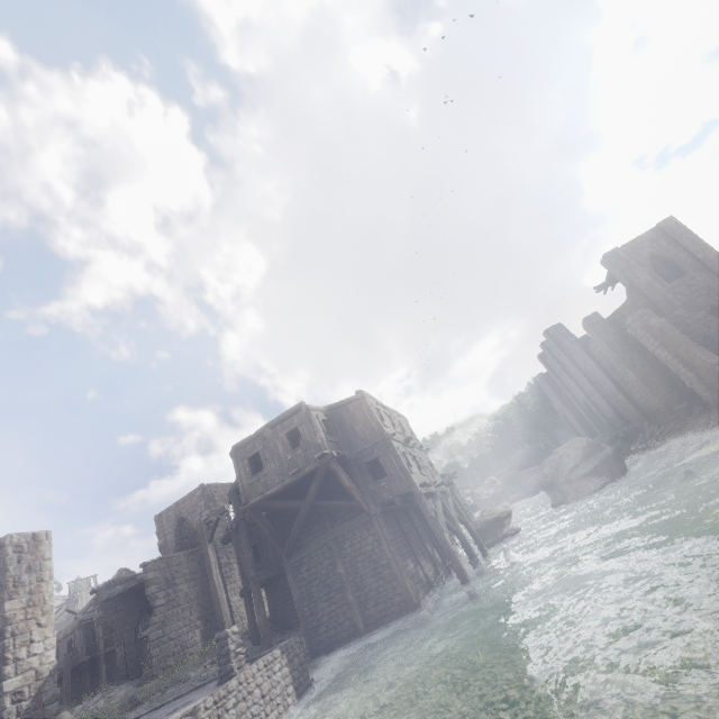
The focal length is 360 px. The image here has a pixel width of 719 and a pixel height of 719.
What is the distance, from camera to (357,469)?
57.6ft

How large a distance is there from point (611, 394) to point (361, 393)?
29.1 meters

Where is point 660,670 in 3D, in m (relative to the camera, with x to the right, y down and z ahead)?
(4.58, 4.73, 5.48)

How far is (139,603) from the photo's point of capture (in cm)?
2500

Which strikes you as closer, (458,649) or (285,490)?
(458,649)

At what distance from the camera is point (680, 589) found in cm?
771

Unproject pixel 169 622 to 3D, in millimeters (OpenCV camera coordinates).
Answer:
(-12092, 16729, 22828)

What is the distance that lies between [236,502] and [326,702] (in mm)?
10988

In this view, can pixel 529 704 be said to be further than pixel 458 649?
No

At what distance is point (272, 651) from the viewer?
37.2 ft

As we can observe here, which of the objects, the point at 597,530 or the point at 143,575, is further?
the point at 143,575

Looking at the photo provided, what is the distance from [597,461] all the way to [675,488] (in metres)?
12.7

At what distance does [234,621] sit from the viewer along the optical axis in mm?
25125

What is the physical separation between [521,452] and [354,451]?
70529 mm

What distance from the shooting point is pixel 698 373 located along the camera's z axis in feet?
72.4

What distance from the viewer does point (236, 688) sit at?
949 centimetres

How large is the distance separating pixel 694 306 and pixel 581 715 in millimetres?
32890

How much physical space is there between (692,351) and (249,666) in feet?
90.3

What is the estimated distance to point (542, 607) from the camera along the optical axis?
1024 centimetres

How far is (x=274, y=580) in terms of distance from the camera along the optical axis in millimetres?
20953

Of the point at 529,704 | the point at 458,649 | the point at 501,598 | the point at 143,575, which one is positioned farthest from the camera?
the point at 143,575

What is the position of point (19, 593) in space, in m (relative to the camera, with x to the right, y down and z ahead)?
(-10.55, 7.27, 11.16)

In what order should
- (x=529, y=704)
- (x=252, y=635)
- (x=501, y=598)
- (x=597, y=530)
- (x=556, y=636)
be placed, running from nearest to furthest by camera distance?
(x=529, y=704) → (x=556, y=636) → (x=501, y=598) → (x=597, y=530) → (x=252, y=635)
